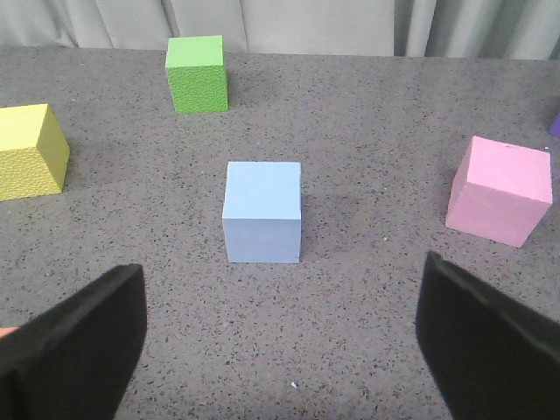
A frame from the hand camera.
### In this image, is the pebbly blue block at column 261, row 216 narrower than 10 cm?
Yep

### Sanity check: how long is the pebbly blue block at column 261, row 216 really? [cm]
8.3

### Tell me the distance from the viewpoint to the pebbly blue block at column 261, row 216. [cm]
31.6

